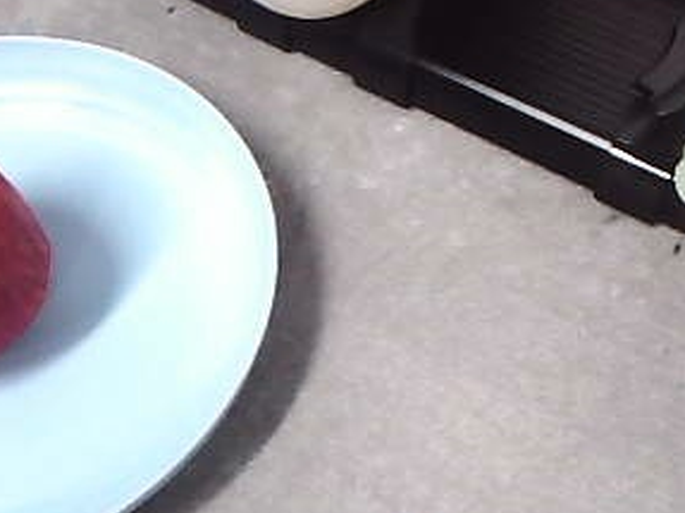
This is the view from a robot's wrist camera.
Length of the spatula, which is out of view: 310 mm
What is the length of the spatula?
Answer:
310 mm
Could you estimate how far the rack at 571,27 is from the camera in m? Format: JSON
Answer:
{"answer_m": 0.412}
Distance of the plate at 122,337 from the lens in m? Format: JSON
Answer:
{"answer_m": 0.350}
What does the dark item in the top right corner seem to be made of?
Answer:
It seems to be made of plastic.
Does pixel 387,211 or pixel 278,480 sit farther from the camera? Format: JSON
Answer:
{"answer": "pixel 387,211"}
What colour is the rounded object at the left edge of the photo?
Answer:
It is a deep red.
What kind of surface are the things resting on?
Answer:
A mottled grey, concrete-like surface
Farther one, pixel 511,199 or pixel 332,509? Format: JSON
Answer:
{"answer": "pixel 511,199"}
